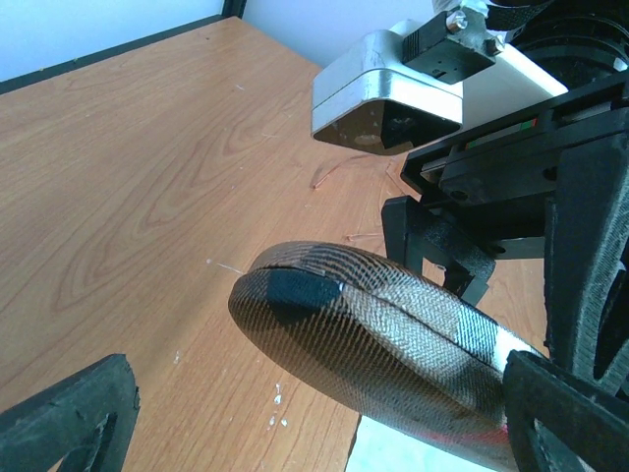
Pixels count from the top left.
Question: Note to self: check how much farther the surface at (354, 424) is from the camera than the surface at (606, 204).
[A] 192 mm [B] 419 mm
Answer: [A]

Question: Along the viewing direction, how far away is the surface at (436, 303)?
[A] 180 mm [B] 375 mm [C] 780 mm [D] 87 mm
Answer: [D]

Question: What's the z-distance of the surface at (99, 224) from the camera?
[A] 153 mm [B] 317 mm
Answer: [B]

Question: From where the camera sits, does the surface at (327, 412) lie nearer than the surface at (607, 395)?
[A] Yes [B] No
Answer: [B]

